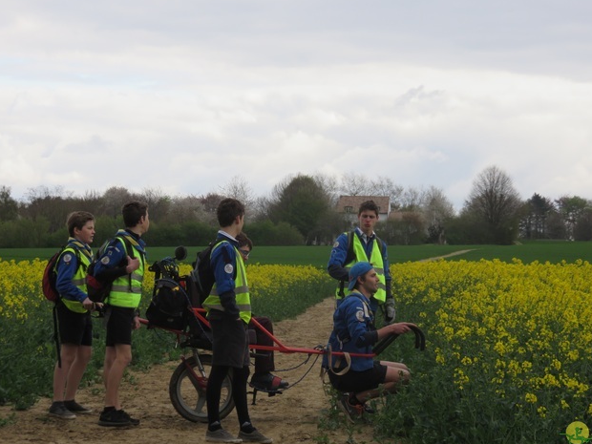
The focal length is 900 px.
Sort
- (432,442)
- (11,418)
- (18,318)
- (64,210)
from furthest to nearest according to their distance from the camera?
(64,210) → (18,318) → (11,418) → (432,442)

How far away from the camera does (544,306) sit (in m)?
10.3

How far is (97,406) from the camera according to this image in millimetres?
8524

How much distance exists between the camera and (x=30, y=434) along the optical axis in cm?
715

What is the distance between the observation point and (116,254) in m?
7.56

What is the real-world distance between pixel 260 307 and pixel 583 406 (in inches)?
455

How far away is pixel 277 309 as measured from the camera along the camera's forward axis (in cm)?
1866

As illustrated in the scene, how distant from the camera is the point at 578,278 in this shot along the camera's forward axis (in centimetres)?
1487

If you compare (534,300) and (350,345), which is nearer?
(350,345)

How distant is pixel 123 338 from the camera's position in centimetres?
761

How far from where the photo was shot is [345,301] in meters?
7.46

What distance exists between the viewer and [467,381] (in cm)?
665

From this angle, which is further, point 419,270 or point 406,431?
point 419,270

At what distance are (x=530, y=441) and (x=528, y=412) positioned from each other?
0.45 m

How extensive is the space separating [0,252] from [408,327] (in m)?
46.7

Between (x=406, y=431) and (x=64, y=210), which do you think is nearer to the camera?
(x=406, y=431)

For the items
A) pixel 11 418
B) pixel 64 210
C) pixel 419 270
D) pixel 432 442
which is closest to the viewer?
pixel 432 442

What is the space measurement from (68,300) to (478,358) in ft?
11.7

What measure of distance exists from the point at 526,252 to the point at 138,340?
49579 mm

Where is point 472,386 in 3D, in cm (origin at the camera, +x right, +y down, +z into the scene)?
(130, 121, 663)

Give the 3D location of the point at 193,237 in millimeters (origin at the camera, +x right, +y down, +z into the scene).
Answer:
(-8224, 1225, 72133)

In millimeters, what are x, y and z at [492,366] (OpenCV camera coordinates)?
(1545, 1136, 7088)

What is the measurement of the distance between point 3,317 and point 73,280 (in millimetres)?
3242
